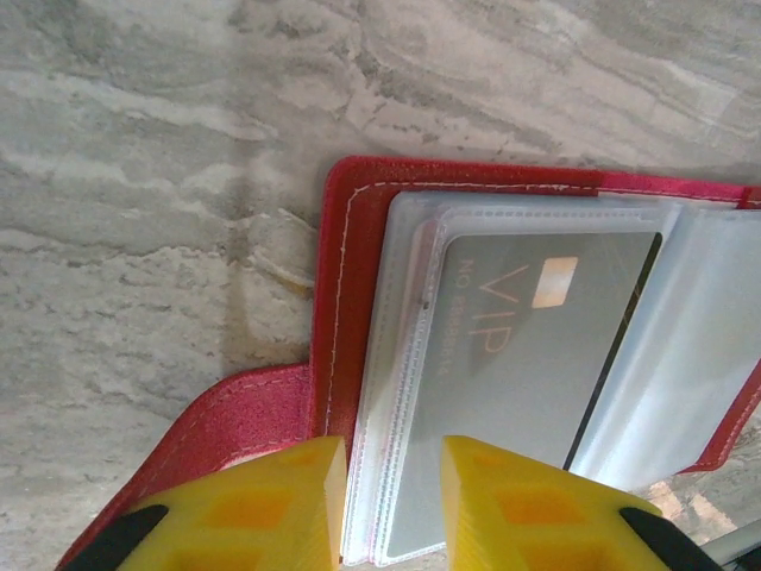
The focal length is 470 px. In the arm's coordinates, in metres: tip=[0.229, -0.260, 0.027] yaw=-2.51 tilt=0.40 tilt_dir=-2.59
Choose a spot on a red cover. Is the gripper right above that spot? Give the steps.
Red cover: at (259, 411)
Going straight down, the gripper lands at: (381, 441)
Gap right in the picture ≈ -0.022 m
Gap up in the picture ≈ 0.010 m
Picture right, in the arm's axes = (cos(yaw), sin(yaw)) = (cos(-2.51), sin(-2.51)) = (-0.807, -0.590)
Picture up, in the arm's axes = (-sin(yaw), cos(yaw)) = (0.590, -0.807)
Move = gap right × picture right + gap up × picture up = -0.022 × (-0.807, -0.590) + 0.010 × (0.590, -0.807) = (0.024, 0.005) m
Target = tip + move = (0.229, -0.260) + (0.024, 0.005) = (0.253, -0.255) m
Length of the move = √(0.024² + 0.005²) = 0.025 m
Lined up (within 0.02 m)? 0.025 ≥ 0.02, so no
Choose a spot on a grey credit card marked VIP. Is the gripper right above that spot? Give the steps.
Grey credit card marked VIP: at (532, 308)
Going straight down, the gripper lands at: (381, 441)
Gap right in the picture ≈ 0.032 m
Gap up in the picture ≈ 0.026 m
Picture right, in the arm's axes = (cos(yaw), sin(yaw)) = (cos(-2.51), sin(-2.51)) = (-0.807, -0.590)
Picture up, in the arm's axes = (-sin(yaw), cos(yaw)) = (0.590, -0.807)
Move = gap right × picture right + gap up × picture up = 0.032 × (-0.807, -0.590) + 0.026 × (0.590, -0.807) = (-0.010, -0.040) m
Target = tip + move = (0.229, -0.260) + (-0.010, -0.040) = (0.219, -0.300) m
Length of the move = √((-0.010)² + (-0.040)²) = 0.041 m
Lined up (within 0.02 m)? 0.041 ≥ 0.02, so no
